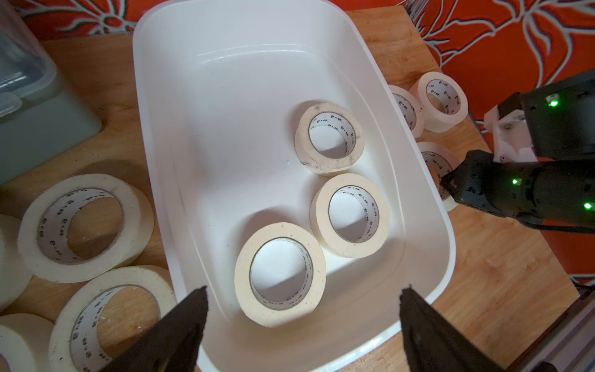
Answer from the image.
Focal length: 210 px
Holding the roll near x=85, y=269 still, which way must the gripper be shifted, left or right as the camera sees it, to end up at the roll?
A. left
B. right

A

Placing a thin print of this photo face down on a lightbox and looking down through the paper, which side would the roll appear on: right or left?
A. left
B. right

B

